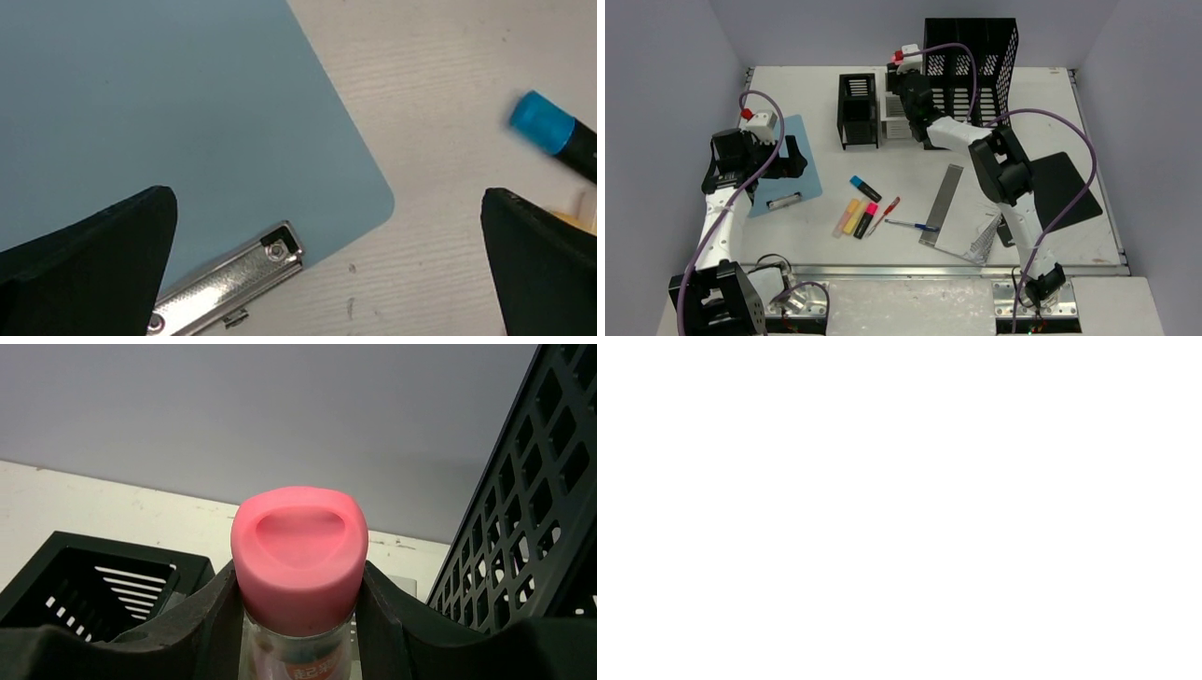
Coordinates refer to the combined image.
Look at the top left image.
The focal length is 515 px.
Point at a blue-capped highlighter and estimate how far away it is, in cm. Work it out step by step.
Position in the image: (580, 151)
Edges: (573, 169), (596, 134)
Span in pixels = √((596 − 573)² + (169 − 134)²) = 42 px
Actual span ≈ 2.5 cm
Depth = focal length × actual span / span in pixels = 515 × 2.5 / 42 = 30.7 cm
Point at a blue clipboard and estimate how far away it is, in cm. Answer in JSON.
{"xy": [83, 18], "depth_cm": 26.8}
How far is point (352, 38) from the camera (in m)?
0.295
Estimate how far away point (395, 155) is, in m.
0.296
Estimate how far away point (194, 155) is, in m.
0.275
